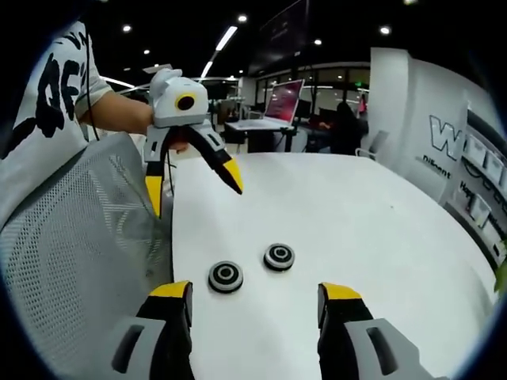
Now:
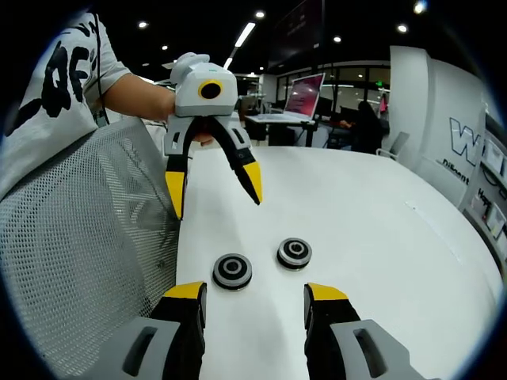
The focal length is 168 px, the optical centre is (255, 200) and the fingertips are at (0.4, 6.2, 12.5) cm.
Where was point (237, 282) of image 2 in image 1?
[230, 287]
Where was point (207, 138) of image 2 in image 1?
[183, 145]
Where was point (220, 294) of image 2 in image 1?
[215, 297]
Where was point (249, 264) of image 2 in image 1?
[239, 269]
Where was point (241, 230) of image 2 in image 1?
[227, 236]
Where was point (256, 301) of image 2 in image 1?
[248, 303]
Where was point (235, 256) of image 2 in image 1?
[227, 263]
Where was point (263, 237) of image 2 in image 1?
[250, 242]
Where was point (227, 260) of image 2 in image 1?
[221, 267]
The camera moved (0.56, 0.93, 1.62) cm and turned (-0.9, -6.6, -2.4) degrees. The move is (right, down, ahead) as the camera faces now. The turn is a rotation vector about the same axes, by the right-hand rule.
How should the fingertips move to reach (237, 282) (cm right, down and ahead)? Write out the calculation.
Same point in image 1: (230, 287)
Lens distortion: small
Corrected for the turn = (230, 287) rotated by (0.9, 6.6, 2.4) degrees = (246, 282)
Shift in x = 246 - 237 = 9 px, too small to triangulate
Depth: about 15.6 cm
Right of the camera: about -1.9 cm
Down from the camera: about 8.4 cm
Offset = (right, down, depth) - fingertips = (-1.9, 8.4, 15.6) - (0.4, 6.2, 12.5) = (-2.3, 2.2, 3.1) cm
Is that point where the fingertips would close? no
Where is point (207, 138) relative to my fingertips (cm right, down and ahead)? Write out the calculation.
Same point in image 1: (183, 145)
Lens distortion: small
Corrected for the turn = (183, 145) rotated by (0.9, 6.6, 2.4) degrees = (207, 142)
Shift in y = 142 - 138 = 4 px, too small to triangulate
Depth: about 23.3 cm
Right of the camera: about -7.2 cm
Down from the camera: about -9.5 cm
Offset = (right, down, depth) - fingertips = (-7.2, -9.5, 23.3) - (0.4, 6.2, 12.5) = (-7.6, -15.7, 10.8) cm
Is that point where the fingertips would close? no
